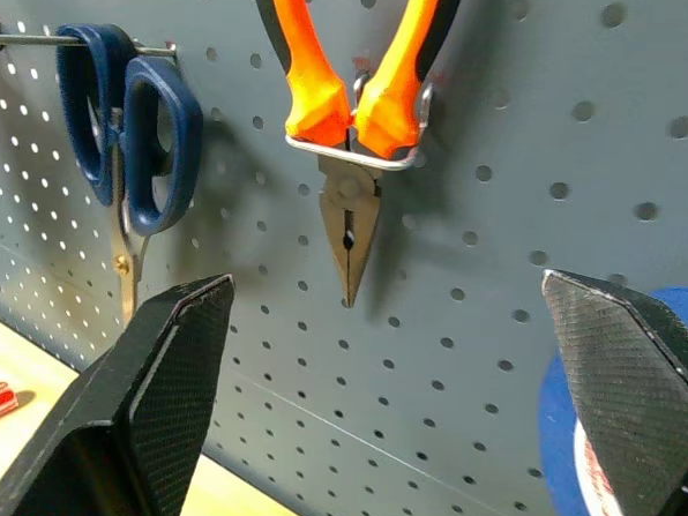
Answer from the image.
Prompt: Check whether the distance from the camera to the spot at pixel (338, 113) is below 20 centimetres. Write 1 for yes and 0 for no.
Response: 1

